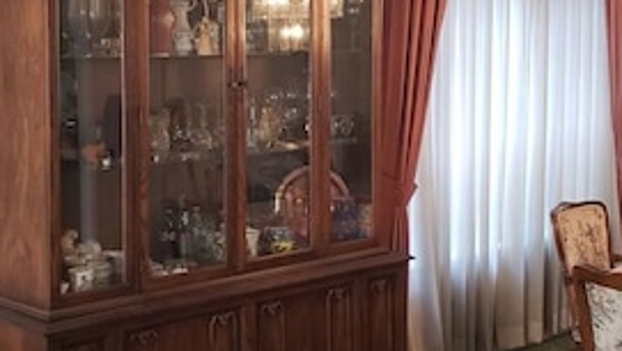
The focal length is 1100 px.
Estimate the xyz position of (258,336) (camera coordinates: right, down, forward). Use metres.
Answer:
(-0.17, 0.52, 3.63)

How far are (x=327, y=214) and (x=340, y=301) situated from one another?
1.01 feet

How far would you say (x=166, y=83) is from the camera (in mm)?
3374

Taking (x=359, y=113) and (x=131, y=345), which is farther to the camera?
(x=359, y=113)

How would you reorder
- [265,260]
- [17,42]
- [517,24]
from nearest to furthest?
[17,42] → [265,260] → [517,24]

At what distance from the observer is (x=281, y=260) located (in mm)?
3743

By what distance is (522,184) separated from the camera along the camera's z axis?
539cm

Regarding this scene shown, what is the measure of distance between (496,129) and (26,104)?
2.72m

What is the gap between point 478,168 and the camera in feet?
16.8

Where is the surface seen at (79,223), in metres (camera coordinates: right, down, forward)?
(-0.68, 0.14, 3.20)

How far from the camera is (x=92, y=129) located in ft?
10.5

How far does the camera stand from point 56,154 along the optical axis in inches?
120

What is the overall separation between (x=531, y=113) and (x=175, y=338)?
262 cm

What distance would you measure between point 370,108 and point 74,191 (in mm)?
1289

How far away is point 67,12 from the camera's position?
10.1ft

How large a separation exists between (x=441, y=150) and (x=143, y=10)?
6.76 ft

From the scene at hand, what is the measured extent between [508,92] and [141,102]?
8.13 ft

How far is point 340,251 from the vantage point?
13.0ft

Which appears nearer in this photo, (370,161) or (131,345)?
(131,345)

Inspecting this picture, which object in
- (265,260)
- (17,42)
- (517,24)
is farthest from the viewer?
(517,24)

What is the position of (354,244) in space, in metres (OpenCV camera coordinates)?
(0.15, 0.25, 4.01)

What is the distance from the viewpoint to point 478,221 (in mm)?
5188

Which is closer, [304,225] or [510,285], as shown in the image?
[304,225]
